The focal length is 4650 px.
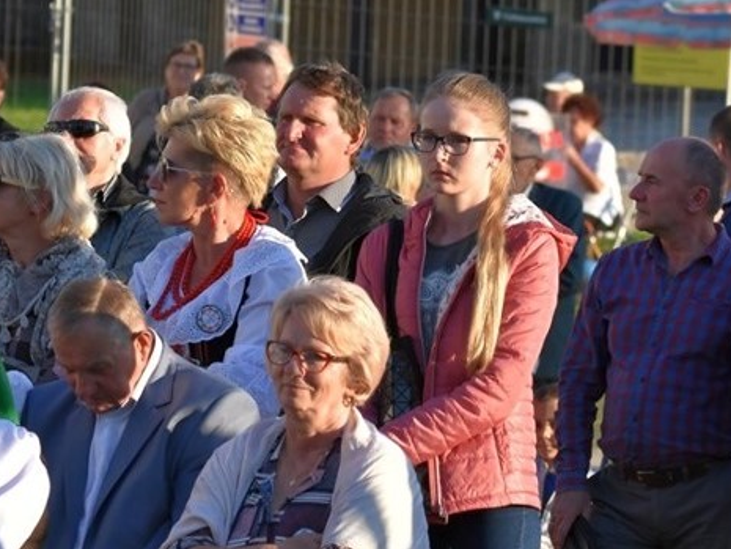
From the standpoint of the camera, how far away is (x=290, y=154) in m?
13.8

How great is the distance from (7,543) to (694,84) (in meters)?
24.5

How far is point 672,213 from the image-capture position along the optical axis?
1314 cm

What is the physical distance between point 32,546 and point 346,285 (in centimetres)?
96

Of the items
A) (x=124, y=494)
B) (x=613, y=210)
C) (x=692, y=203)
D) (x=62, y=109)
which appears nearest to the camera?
(x=124, y=494)

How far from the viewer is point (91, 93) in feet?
51.0

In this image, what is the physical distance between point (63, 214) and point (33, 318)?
0.33 metres

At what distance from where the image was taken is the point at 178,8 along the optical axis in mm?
38114

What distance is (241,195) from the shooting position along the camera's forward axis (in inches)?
494

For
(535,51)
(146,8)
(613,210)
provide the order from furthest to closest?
(535,51) → (146,8) → (613,210)

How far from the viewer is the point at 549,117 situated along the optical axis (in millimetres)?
27667

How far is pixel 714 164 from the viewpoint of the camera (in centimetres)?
1321

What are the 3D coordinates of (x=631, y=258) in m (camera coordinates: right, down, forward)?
(0.77, -0.05, 13.44)

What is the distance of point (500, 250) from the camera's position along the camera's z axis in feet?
39.5

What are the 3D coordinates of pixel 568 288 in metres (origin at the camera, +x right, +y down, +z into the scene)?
(0.83, 0.06, 18.97)

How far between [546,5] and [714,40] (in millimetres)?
6737

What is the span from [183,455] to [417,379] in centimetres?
119

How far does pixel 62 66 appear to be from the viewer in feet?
121

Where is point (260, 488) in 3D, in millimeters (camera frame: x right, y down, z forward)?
(-241, 490, 10662)

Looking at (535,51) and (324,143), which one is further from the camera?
(535,51)

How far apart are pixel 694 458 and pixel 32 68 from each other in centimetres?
2920

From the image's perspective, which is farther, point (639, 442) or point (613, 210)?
point (613, 210)

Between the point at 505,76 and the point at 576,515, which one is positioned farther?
the point at 505,76
